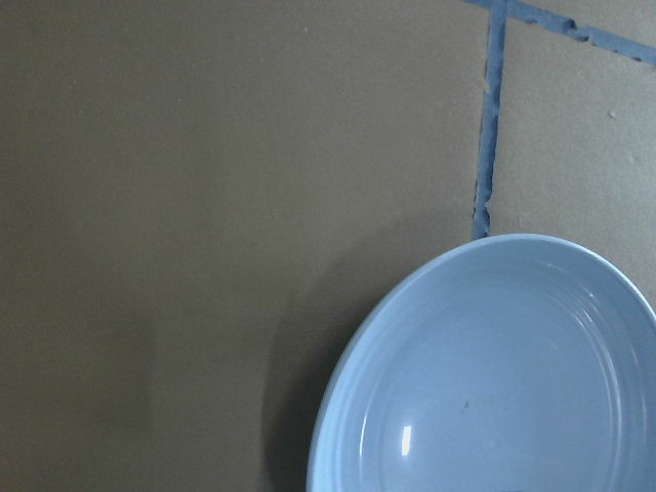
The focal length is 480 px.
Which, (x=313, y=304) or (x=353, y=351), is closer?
(x=353, y=351)

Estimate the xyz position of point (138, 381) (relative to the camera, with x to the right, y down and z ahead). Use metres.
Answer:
(-0.073, 0.051, 0.184)

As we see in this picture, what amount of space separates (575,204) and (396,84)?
0.392 ft

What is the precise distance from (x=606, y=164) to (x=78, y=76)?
263mm

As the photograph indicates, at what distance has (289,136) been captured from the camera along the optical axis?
0.674ft

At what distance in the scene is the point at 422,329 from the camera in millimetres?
216

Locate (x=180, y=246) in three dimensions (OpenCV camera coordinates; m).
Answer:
(-0.059, -0.001, 0.190)

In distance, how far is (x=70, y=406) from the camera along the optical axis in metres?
0.18

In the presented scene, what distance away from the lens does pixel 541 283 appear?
9.29 inches

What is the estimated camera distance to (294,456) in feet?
0.67

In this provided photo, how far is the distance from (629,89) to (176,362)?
11.10 inches

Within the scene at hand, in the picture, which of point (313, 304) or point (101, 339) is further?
point (313, 304)

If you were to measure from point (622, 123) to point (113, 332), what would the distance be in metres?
0.28

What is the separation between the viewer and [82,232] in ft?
0.58

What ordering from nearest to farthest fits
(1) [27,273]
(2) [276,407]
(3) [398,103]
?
(1) [27,273] → (2) [276,407] → (3) [398,103]

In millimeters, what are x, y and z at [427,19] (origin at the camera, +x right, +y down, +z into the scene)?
(48, -110, 229)

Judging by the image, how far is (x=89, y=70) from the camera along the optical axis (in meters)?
0.18

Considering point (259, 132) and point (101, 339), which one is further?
point (259, 132)

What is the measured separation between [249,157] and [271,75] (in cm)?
3.7

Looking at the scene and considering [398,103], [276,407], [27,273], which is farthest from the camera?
[398,103]

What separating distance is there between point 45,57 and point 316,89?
4.14 inches

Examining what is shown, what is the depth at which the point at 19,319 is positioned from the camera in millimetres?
171

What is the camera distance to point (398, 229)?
0.22 metres
